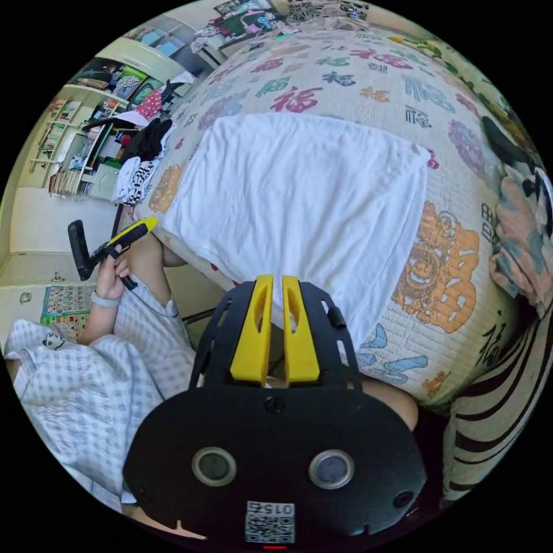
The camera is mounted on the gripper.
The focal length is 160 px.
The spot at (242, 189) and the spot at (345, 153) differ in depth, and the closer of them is the spot at (345, 153).
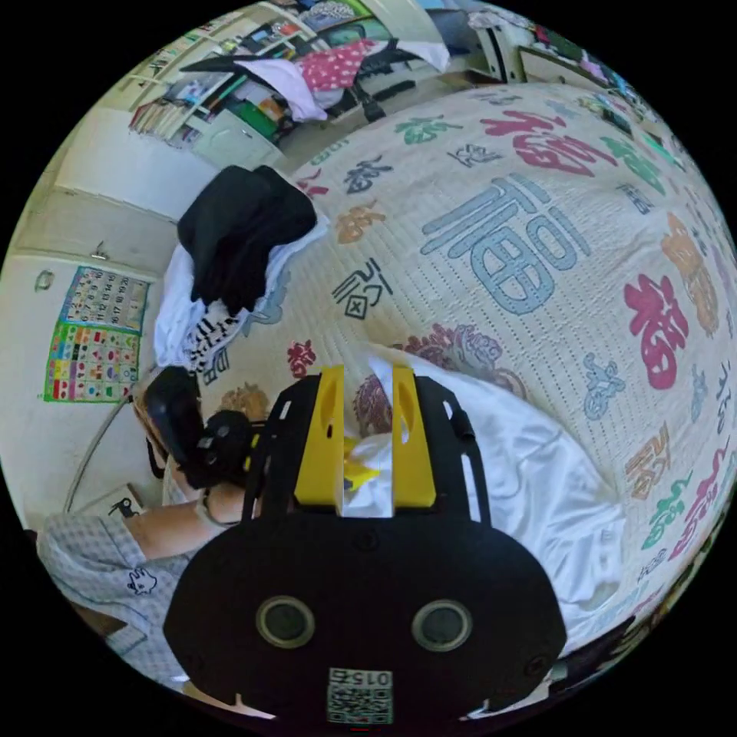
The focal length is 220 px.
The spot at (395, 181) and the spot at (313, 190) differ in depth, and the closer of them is the spot at (395, 181).
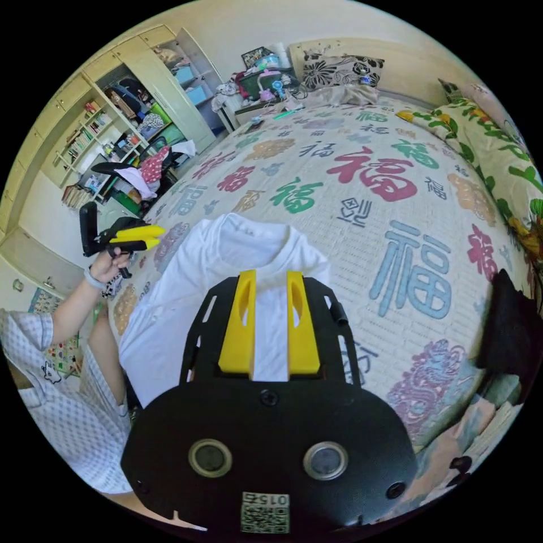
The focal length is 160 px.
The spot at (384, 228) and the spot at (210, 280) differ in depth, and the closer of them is the spot at (384, 228).
